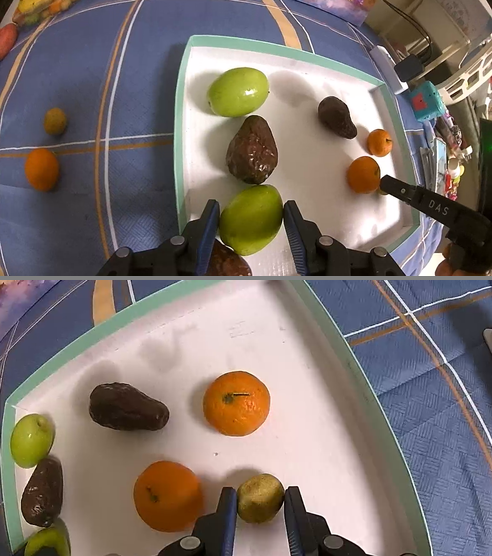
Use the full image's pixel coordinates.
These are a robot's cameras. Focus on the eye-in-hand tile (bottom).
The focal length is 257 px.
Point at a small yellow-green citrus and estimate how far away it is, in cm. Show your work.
Pixel: (261, 499)
Edge pixels: (260, 474), (262, 523)
Apparent size = √((262 - 260)² + (523 - 474)²) = 49 px
Real size ≈ 2.5 cm
Depth = focal length · real size / apparent size = 257 · 2.5 / 49 = 13.1 cm
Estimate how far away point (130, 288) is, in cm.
19.6
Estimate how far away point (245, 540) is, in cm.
13.5
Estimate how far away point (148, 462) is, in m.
0.155
